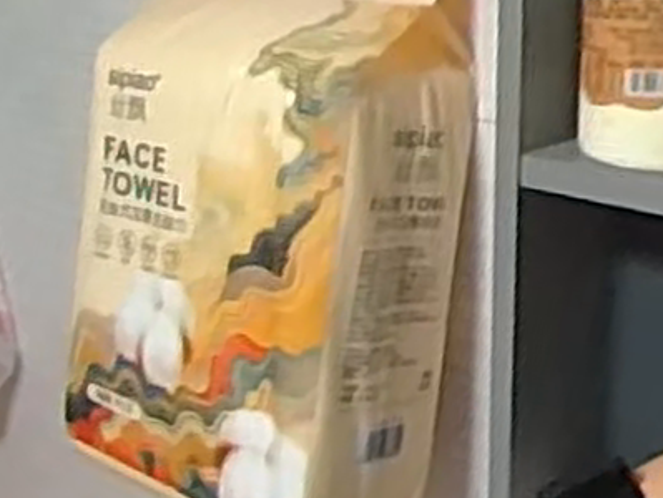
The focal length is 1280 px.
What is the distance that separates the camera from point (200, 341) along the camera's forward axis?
68.1 cm

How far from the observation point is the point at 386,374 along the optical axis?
0.657 m

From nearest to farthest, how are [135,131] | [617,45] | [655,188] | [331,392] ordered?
[617,45]
[655,188]
[331,392]
[135,131]

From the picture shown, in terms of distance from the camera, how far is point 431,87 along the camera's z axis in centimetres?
64.7

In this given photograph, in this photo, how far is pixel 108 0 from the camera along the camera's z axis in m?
0.861

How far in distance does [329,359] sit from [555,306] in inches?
4.48

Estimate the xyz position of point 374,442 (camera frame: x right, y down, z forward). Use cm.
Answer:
(2.2, 10.0, 66.7)

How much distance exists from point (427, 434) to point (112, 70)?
265mm

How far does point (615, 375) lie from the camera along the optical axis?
660 mm

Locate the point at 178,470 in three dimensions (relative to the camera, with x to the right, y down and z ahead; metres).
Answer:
(-0.084, 0.123, 0.701)

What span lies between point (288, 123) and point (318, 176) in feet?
0.106

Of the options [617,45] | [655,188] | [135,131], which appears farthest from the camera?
[135,131]

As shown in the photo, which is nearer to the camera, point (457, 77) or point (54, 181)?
point (457, 77)

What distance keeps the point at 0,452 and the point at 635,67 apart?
757mm

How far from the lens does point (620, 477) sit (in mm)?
327

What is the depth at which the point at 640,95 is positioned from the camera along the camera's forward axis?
0.518 metres

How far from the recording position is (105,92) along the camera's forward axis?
714 mm

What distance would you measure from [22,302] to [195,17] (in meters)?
0.419

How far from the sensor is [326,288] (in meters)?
0.621

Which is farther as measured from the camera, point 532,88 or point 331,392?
point 331,392

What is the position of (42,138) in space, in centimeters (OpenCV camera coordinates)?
(-22.5, -8.6, 98.9)

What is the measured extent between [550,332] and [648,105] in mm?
160

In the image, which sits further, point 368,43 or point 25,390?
point 25,390
